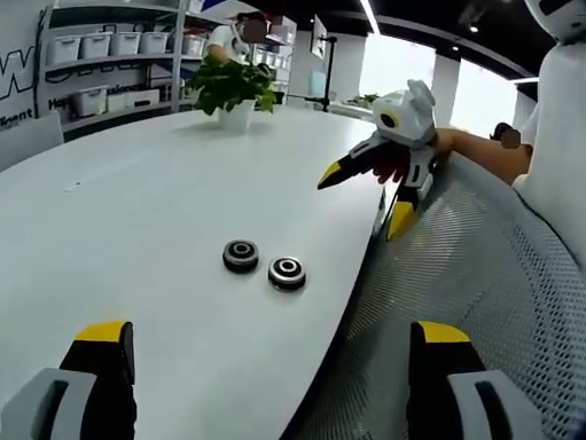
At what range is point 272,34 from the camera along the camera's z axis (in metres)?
3.381

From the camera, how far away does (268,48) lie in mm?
3908

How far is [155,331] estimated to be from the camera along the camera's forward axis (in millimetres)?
187

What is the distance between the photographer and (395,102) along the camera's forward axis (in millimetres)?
250

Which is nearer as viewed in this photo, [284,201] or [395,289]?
[395,289]

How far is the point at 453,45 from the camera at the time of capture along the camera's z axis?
3.413 metres

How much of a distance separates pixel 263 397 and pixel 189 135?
0.835 m

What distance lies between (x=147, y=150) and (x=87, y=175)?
0.213 meters

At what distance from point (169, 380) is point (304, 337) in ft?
0.436

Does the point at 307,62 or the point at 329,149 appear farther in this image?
the point at 307,62

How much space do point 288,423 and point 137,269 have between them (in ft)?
0.773

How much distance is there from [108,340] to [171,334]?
0.139 meters

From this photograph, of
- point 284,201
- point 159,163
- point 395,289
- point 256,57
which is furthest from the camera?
point 256,57

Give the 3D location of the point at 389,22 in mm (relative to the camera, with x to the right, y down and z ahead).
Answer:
(2078, -4091, 3488)

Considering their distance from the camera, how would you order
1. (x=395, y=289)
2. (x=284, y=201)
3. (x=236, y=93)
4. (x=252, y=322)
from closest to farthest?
(x=252, y=322) → (x=395, y=289) → (x=284, y=201) → (x=236, y=93)

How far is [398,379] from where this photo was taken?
151 mm

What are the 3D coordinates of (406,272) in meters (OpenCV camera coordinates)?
(0.131, 0.060, 0.253)

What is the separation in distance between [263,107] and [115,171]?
0.573m

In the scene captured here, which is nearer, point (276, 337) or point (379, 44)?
point (276, 337)

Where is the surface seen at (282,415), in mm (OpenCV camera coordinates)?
(-6, 156, 146)

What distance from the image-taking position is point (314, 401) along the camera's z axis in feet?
0.550

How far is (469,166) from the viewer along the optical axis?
0.806ft

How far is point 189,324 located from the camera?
0.204m
